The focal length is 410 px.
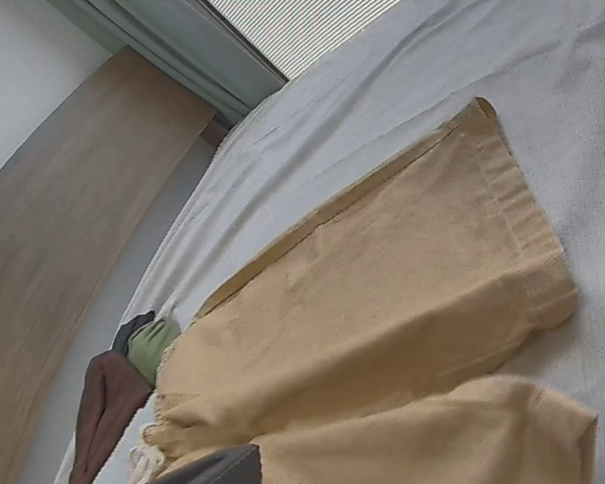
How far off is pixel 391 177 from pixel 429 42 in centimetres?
30.3

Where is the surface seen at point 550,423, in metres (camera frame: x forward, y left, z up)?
(0.111, -0.080, -0.063)

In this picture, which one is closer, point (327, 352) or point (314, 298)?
point (327, 352)

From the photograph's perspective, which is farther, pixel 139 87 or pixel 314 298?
pixel 139 87

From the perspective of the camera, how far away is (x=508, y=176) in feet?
0.786

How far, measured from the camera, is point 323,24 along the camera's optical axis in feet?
3.824

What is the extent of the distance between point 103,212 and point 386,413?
115.8 centimetres

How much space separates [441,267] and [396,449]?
4.45 inches

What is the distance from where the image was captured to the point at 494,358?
0.542 feet

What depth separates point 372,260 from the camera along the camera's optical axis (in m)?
0.297

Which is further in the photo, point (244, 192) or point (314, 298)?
point (244, 192)

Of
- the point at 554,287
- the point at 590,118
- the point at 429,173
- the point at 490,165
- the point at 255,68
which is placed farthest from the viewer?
the point at 255,68

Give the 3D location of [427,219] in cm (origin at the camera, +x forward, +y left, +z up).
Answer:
(27.7, -8.7, 1.6)

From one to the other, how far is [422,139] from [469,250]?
15.1 cm

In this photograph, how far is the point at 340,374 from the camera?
0.750 ft

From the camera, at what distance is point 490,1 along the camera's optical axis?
46.5 cm

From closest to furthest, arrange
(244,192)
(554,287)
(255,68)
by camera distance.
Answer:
(554,287) → (244,192) → (255,68)

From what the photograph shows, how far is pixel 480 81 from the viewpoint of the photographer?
347 mm

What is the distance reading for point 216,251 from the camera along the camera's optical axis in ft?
2.233

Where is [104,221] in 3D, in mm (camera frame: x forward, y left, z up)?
(1147, 555, 56)

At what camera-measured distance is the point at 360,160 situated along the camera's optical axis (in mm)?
448

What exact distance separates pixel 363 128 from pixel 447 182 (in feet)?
0.789

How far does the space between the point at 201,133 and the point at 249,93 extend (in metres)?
0.215
